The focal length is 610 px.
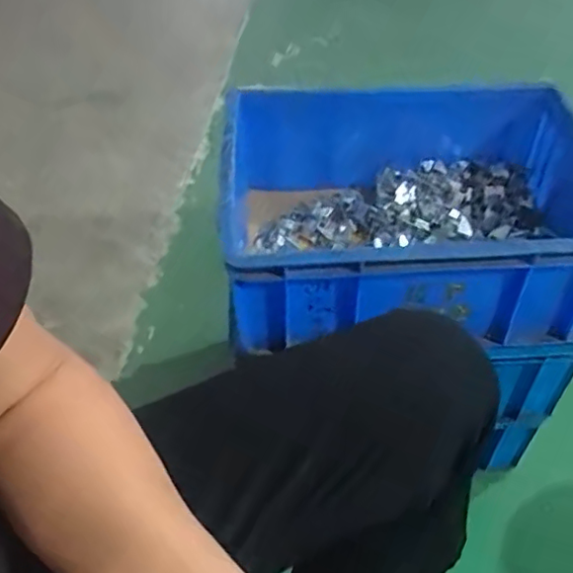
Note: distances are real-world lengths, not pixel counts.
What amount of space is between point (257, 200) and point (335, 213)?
0.103 metres

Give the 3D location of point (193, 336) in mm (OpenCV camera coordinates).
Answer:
(-172, 93, 1136)

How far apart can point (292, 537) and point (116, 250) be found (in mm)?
911

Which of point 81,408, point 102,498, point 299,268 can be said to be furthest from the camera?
point 299,268

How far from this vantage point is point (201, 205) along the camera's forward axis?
4.328 ft

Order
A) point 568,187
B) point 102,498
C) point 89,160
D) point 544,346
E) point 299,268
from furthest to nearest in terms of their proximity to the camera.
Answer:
point 89,160, point 568,187, point 544,346, point 299,268, point 102,498

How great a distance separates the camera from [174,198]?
1.401 metres

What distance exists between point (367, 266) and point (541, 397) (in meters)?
0.326

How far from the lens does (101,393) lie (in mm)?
359

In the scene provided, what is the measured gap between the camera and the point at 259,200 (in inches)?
31.92

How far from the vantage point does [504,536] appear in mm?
843

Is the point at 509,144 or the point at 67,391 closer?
the point at 67,391

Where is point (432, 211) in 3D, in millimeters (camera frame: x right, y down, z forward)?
(183, -93, 766)

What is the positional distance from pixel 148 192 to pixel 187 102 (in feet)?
1.279

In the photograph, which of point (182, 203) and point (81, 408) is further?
point (182, 203)

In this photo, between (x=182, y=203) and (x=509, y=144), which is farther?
(x=182, y=203)

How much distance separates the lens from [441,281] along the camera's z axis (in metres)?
0.574

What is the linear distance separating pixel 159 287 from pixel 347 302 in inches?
26.28

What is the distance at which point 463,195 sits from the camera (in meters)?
0.784

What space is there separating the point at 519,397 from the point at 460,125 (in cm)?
35.0

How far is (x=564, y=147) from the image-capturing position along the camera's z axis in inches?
29.26

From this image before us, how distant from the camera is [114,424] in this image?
34.3 cm

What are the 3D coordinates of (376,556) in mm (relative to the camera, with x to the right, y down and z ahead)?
(69, 208, 456)
